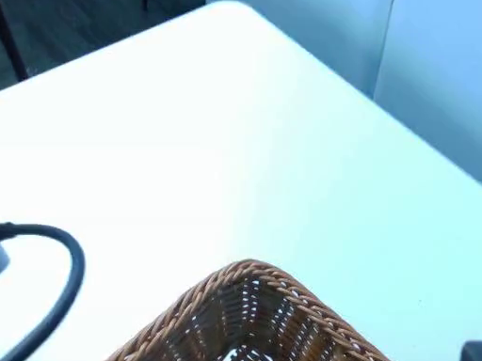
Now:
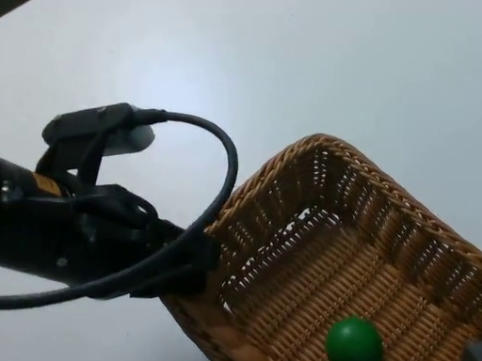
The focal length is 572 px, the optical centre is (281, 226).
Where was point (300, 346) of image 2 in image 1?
out of view
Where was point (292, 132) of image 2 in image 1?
[227, 262]
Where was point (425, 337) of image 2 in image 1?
out of view
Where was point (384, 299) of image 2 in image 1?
out of view
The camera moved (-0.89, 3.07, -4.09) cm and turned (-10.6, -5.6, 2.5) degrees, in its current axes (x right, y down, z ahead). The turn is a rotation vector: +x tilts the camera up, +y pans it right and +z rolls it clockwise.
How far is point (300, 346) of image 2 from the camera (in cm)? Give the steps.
Match in image 1: out of view, so can't triangulate
Depth by eye ≈ 47.1 cm
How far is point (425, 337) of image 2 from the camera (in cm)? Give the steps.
Match in image 1: out of view, so can't triangulate
Depth by eye ≈ 46.9 cm
